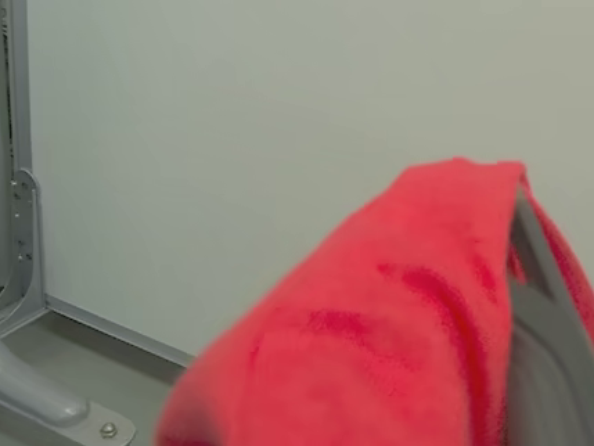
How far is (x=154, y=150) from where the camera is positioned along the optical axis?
0.751 m

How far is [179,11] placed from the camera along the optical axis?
0.665 m

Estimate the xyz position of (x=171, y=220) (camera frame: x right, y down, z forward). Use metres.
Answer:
(-0.130, -0.004, 0.779)

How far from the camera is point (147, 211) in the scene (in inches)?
31.10

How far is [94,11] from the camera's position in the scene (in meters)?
0.715

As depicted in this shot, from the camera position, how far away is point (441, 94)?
568 mm

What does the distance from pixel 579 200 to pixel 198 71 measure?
1.253ft

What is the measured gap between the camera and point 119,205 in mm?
807

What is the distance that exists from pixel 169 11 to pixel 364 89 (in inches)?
8.26

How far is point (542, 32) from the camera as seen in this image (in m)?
0.504

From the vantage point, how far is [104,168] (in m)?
0.795

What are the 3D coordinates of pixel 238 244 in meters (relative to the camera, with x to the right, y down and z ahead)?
(-0.057, 0.021, 0.746)

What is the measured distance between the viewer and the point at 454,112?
0.569 m

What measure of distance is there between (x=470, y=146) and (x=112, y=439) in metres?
0.465

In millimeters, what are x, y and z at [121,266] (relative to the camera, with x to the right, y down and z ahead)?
(-193, 47, 844)
